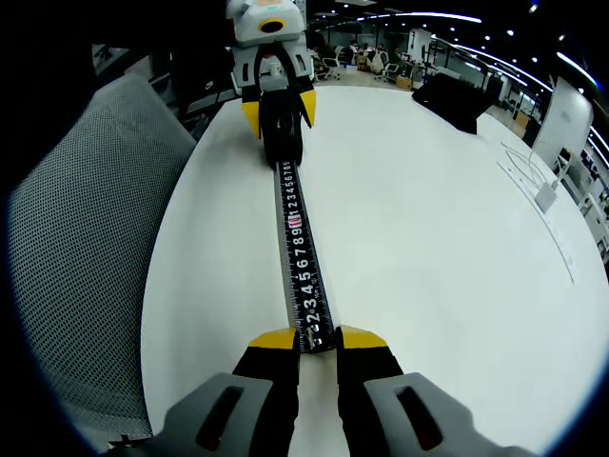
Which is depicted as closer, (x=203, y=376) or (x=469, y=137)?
(x=203, y=376)

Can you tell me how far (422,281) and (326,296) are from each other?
0.079 metres

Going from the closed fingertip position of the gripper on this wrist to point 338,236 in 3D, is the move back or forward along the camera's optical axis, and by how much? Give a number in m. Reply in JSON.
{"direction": "forward", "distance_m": 0.046}

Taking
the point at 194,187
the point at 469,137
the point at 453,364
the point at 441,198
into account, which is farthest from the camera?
the point at 469,137

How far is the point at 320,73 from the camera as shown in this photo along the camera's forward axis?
3.168m

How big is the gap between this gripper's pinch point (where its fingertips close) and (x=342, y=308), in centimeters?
2.1

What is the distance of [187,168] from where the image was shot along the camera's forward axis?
9.90 inches

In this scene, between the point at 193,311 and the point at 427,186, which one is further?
the point at 427,186

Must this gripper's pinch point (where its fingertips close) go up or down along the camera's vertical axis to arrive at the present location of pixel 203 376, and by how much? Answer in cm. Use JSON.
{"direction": "down", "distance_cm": 4.1}

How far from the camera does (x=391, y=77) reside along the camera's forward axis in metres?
3.307

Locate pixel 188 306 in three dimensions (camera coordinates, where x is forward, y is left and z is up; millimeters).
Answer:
(135, 101, -59)

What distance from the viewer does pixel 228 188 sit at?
21.5 centimetres

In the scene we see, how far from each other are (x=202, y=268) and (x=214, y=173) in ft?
0.454

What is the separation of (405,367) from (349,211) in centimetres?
14.2

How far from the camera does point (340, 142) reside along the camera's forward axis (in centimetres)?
26.8

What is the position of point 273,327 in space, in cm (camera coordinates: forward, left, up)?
(12.8, 2.7, -6.5)

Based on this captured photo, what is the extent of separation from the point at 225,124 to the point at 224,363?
41.1 centimetres

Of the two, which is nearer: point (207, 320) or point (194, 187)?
point (207, 320)

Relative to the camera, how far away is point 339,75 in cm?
333.6

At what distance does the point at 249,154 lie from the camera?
256 mm

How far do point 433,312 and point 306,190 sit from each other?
0.540ft

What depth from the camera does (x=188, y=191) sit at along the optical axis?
0.218 metres

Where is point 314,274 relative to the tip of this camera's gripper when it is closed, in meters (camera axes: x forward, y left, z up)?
(0.016, 0.003, 0.033)

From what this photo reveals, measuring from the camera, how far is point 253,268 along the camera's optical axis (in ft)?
0.510

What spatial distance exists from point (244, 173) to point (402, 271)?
205 mm

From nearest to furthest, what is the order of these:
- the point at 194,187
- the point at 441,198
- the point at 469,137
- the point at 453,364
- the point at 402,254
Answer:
the point at 453,364, the point at 402,254, the point at 441,198, the point at 194,187, the point at 469,137

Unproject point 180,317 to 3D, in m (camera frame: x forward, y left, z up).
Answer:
(0.129, 0.108, -0.068)
